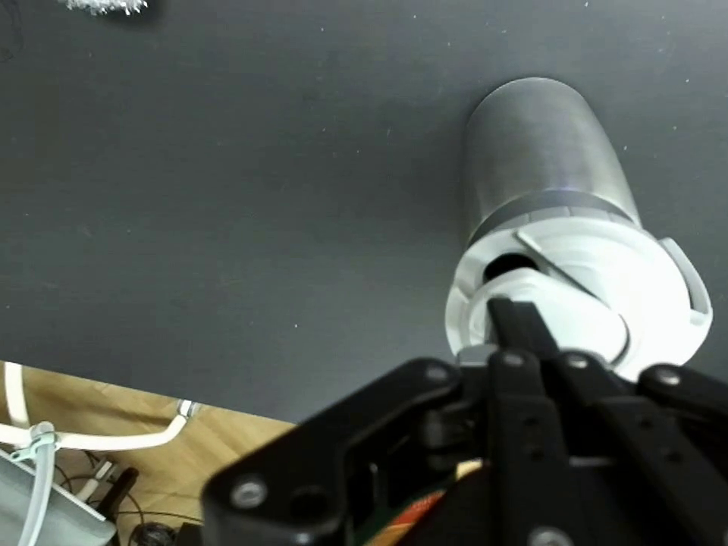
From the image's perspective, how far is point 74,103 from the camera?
18.40 inches

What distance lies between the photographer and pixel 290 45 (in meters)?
0.408

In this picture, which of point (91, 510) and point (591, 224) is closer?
point (591, 224)

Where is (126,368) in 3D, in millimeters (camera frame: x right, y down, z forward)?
(-247, 100, 608)

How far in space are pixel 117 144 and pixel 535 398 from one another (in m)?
0.460

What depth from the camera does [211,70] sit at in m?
0.429

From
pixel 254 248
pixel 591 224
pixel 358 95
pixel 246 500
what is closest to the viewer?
pixel 246 500

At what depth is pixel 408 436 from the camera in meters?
0.113

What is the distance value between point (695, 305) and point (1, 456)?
60.05 inches

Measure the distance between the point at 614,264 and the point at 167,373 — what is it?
0.518 meters

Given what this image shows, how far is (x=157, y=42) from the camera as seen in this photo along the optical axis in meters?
0.428

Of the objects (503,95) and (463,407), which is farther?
(503,95)

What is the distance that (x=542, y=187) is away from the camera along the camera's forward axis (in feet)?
0.722

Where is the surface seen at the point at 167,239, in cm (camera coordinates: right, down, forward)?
(-17.4, -3.0, 51.6)

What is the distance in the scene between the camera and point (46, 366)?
630 mm

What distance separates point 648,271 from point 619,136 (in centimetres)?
24.7

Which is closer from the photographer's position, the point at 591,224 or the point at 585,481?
the point at 585,481

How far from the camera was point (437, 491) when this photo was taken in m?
0.118

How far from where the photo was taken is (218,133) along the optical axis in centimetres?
45.4

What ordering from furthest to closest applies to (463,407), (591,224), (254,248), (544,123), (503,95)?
(254,248), (503,95), (544,123), (591,224), (463,407)

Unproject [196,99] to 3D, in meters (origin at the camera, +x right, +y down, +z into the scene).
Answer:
(-0.128, -0.134, 0.444)

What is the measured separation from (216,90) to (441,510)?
412mm

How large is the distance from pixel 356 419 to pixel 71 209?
1.626 feet
